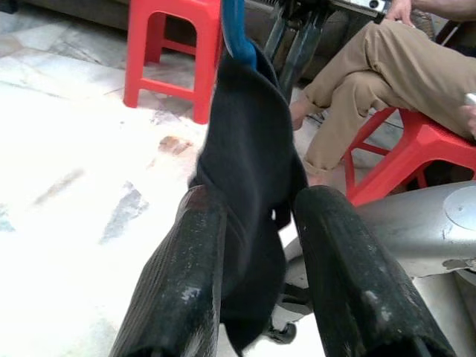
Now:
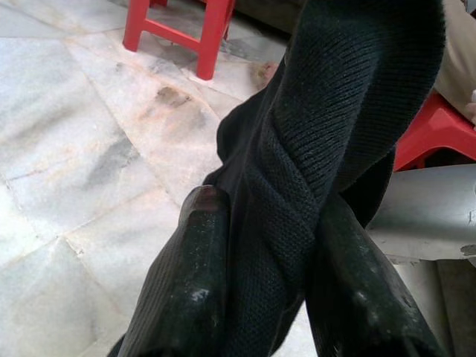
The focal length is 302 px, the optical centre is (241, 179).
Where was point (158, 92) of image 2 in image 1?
[160, 142]
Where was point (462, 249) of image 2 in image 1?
[443, 264]
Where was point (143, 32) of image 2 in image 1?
[141, 90]
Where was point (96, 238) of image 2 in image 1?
[115, 290]
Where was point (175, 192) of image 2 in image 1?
hidden
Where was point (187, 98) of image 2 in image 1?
[188, 144]
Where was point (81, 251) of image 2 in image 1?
[102, 305]
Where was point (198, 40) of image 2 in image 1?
[191, 90]
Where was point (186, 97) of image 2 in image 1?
[186, 143]
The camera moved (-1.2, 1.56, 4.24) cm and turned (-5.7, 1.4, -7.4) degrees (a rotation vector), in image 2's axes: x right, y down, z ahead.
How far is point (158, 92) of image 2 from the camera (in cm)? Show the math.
Match in image 1: (160, 142)
Lens distortion: small
With the camera's turn undone = (160, 142) rotated by (5.7, -1.4, 7.4) degrees = (158, 100)
Parallax in y = 100 - 92 = 8 px, too small to triangulate
Depth ≈ 102.2 cm
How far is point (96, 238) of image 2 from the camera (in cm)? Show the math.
Match in image 1: (115, 290)
Lens distortion: small
With the camera's turn undone = (115, 290) rotated by (5.7, -1.4, 7.4) degrees = (99, 241)
Parallax in x = 99 - 96 = 3 px, too small to triangulate
Depth ≈ 72.7 cm
